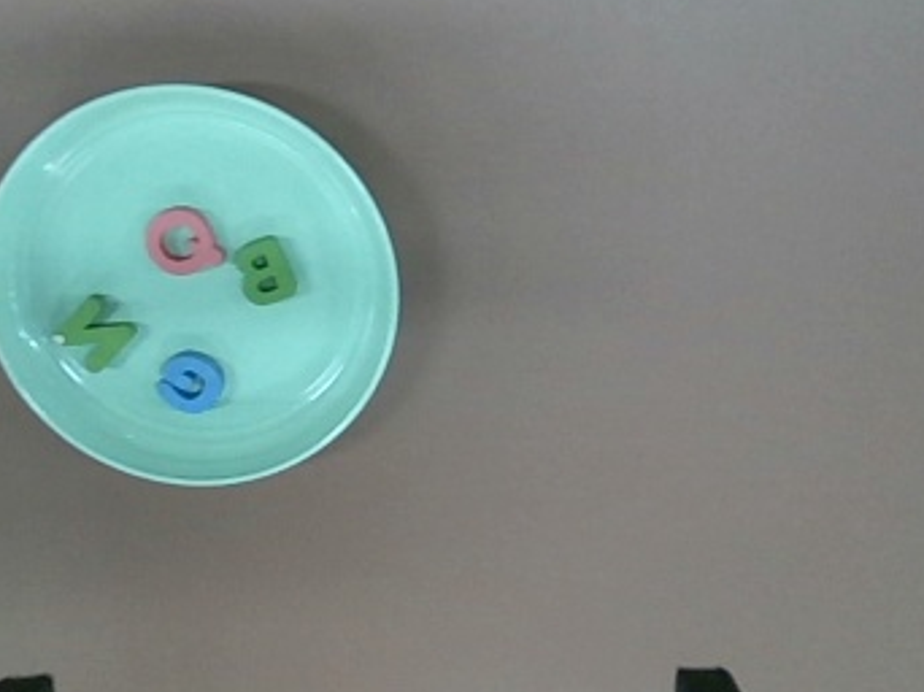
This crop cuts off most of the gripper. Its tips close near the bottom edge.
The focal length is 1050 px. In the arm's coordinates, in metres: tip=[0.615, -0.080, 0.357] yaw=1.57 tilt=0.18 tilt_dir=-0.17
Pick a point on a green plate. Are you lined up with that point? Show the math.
Green plate: at (66, 260)
Where the gripper would land: (428, 213)
Gap right in the image ≈ -0.178 m
Gap up in the image ≈ -0.021 m
Image right, in the arm's axes = (cos(yaw), sin(yaw)) = (cos(1.57), sin(1.57)) = (0.001, 1.000)
Image up, in the arm's axes = (-sin(yaw), cos(yaw)) = (-1.000, 0.001)
Move = gap right · image right + gap up · image up = -0.178 · (0.001, 1.000) + (-0.021) · (-1.000, 0.001) = (0.021, -0.178) m
Target = tip + move = (0.615, -0.080) + (0.021, -0.178) = (0.636, -0.258) m
Distance to move = √(0.021² + (-0.178)²) = 0.179 m
Lined up (within 0.02 m)? 0.179 ≥ 0.02, so no
